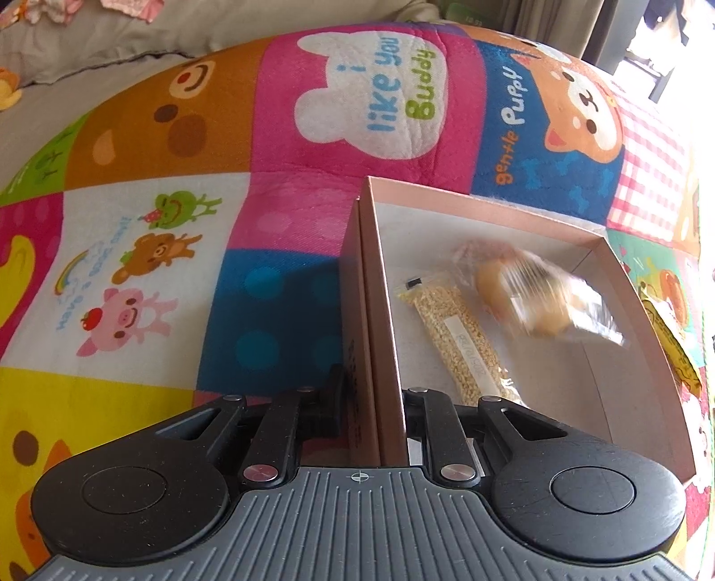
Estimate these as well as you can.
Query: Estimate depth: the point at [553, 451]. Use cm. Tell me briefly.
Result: The point at [553, 451] is at a depth of 6.1 centimetres.
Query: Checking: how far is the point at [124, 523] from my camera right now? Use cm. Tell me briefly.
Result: Looking through the camera, the point at [124, 523] is about 3.7 centimetres away.
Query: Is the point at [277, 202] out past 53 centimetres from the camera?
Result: No
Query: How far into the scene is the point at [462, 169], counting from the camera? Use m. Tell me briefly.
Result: Along the camera's viewing axis, the point at [462, 169] is 0.278 metres out.
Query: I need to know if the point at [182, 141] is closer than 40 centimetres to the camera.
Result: Yes
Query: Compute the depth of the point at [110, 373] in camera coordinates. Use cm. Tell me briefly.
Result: The depth of the point at [110, 373] is 14.0 centimetres.
